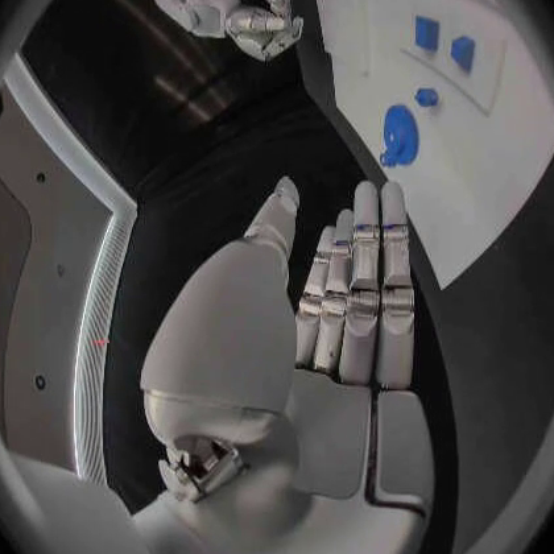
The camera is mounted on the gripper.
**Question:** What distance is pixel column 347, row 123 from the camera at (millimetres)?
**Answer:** 316 millimetres.

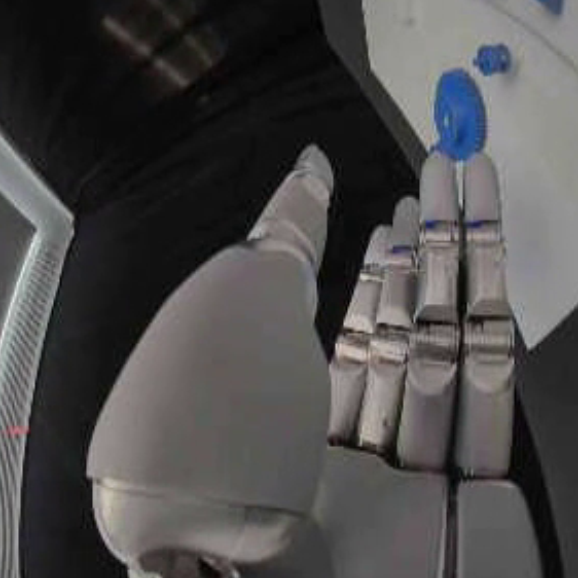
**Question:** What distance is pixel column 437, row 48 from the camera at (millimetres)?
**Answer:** 180 millimetres.

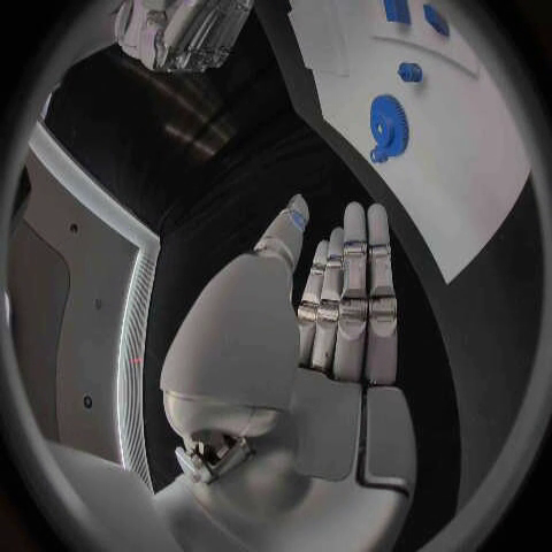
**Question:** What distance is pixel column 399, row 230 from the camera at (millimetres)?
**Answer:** 228 millimetres.

